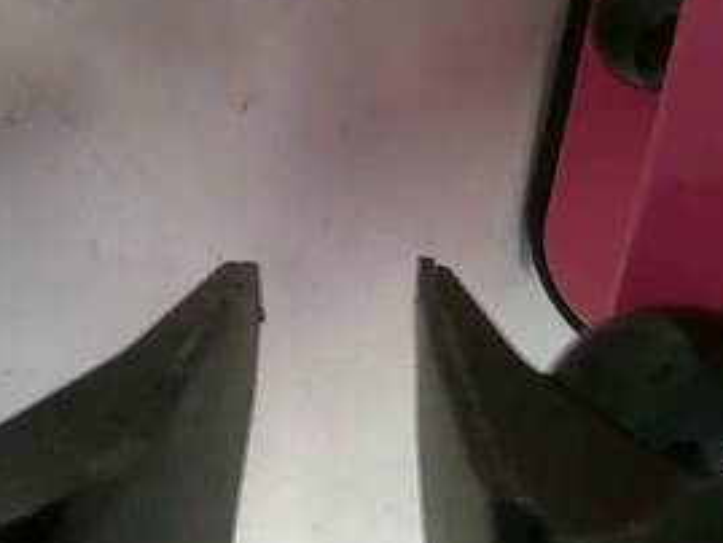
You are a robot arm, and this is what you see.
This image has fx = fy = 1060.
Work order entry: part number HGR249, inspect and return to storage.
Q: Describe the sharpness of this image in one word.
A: Blurry
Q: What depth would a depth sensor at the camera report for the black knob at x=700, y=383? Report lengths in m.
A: 0.102 m
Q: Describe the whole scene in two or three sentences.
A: Two dark gripper fingers reach in from the bottom of the view over a pale, slightly speckled surface. On the right is a pinkish-red object with a black edge, with dark rounded parts near the top and lower right.
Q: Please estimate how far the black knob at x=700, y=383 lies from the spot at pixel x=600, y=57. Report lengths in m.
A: 0.162 m
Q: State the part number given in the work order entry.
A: HGR249
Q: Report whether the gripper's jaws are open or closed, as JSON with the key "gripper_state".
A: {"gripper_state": "open"}
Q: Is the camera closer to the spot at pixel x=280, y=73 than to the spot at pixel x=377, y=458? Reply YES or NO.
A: YES
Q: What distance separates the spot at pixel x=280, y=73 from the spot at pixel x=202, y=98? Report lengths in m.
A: 0.019 m
